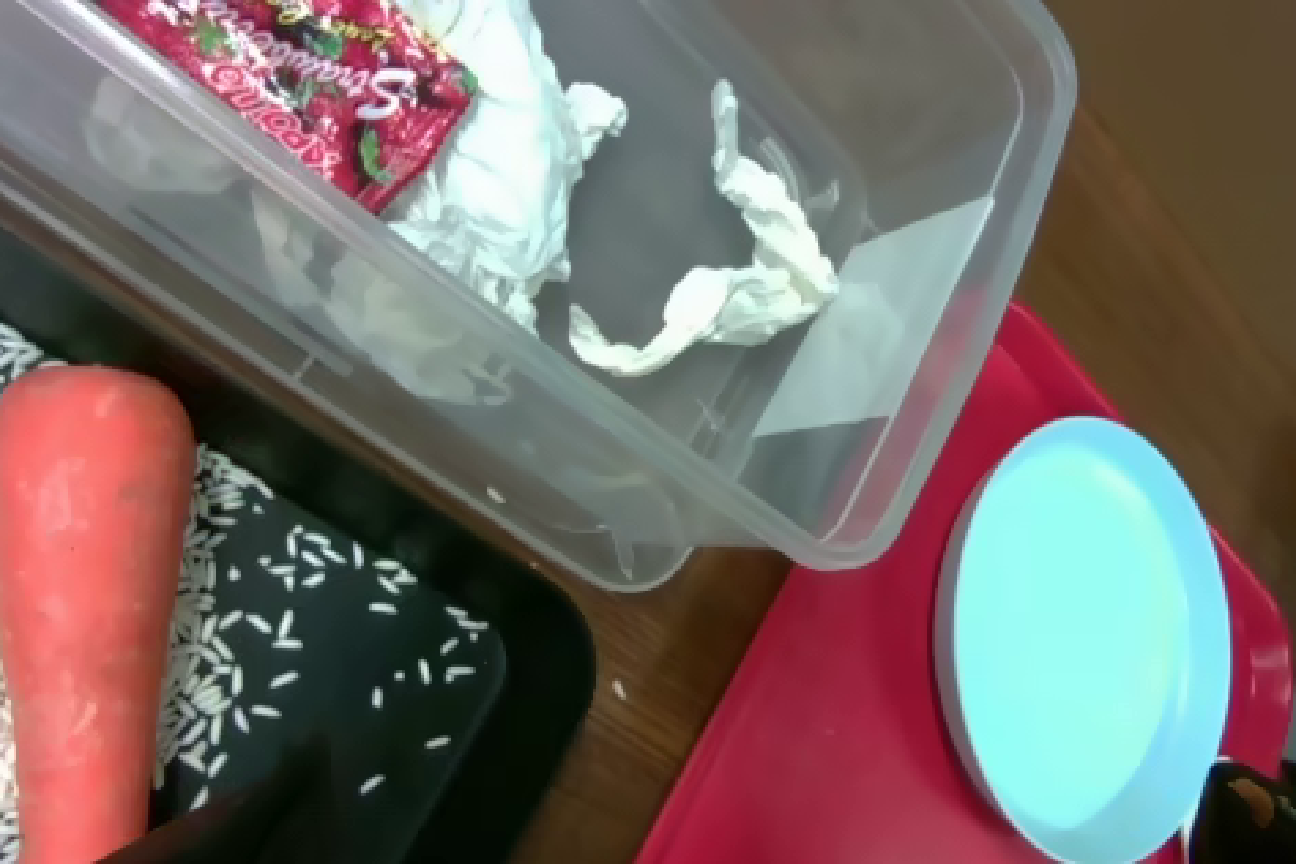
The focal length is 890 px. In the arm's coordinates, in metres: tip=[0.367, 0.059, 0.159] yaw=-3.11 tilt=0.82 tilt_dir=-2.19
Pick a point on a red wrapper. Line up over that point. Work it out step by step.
Red wrapper: at (304, 80)
Spot straight below the gripper: (416, 707)
Offset right in the image ≈ -0.042 m
Offset up in the image ≈ 0.154 m
Image right, in the arm's axes = (cos(yaw), sin(yaw)) = (cos(-3.11), sin(-3.11)) = (-1.000, -0.032)
Image up, in the arm's axes = (-sin(yaw), cos(yaw)) = (0.032, -1.000)
Move = offset right * image right + offset up * image up = -0.042 * (-1.000, -0.032) + 0.154 * (0.032, -1.000) = (0.047, -0.153) m
New position = tip + move = (0.367, 0.059) + (0.047, -0.153) = (0.414, -0.094) m
Distance to move = sqrt(0.047^2 + (-0.153)^2) = 0.160 m
Lined up before moving (within 0.02 m)? 0.160 >= 0.02, so no
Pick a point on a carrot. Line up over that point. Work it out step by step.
Carrot: at (80, 630)
Spot straight below the gripper: (416, 707)
Offset right in the image ≈ -0.071 m
Offset up in the image ≈ 0.018 m
Image right, in the arm's axes = (cos(yaw), sin(yaw)) = (cos(-3.11), sin(-3.11)) = (-1.000, -0.032)
Image up, in the arm's axes = (-sin(yaw), cos(yaw)) = (0.032, -1.000)
Move = offset right * image right + offset up * image up = -0.071 * (-1.000, -0.032) + 0.018 * (0.032, -1.000) = (0.072, -0.016) m
New position = tip + move = (0.367, 0.059) + (0.072, -0.016) = (0.439, 0.043) m
Distance to move = sqrt(0.072^2 + (-0.016)^2) = 0.074 m
Lined up before moving (within 0.02 m)? 0.074 >= 0.02, so no
